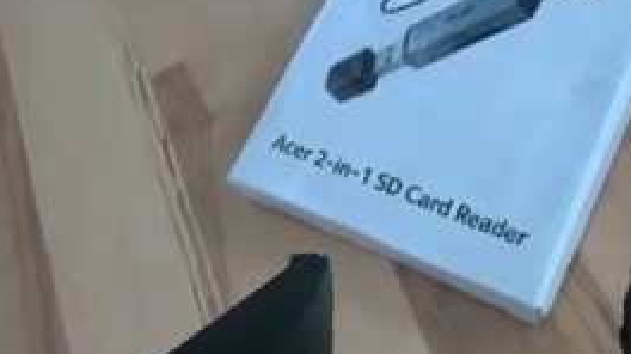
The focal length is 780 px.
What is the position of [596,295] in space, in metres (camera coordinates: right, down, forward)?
(0.064, 0.027, 0.171)

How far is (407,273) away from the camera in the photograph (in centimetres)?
18.9

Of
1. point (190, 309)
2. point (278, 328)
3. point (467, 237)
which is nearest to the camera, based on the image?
point (278, 328)

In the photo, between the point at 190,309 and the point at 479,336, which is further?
the point at 190,309

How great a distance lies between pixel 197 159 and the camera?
0.222m

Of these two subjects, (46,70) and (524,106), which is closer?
(524,106)

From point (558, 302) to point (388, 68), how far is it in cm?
7.0

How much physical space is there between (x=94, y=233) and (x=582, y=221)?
0.437 ft

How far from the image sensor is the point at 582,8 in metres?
0.179

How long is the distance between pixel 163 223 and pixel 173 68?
0.048 metres

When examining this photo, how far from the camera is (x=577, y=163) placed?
0.167m

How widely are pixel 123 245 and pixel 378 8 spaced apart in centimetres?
9.5

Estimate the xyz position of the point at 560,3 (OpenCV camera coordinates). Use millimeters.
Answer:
(60, -42, 181)

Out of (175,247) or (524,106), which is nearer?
(524,106)

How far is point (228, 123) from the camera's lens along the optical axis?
0.731 feet

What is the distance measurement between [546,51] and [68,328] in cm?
14.5

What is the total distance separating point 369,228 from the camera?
0.590 ft

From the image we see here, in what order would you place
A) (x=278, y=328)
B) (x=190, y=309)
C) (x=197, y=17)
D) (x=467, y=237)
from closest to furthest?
1. (x=278, y=328)
2. (x=467, y=237)
3. (x=190, y=309)
4. (x=197, y=17)

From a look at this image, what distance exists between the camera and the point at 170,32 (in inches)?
9.51

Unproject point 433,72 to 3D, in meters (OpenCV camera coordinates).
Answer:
(0.029, -0.025, 0.187)

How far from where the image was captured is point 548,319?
17.3 centimetres

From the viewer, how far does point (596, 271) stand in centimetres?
17.3
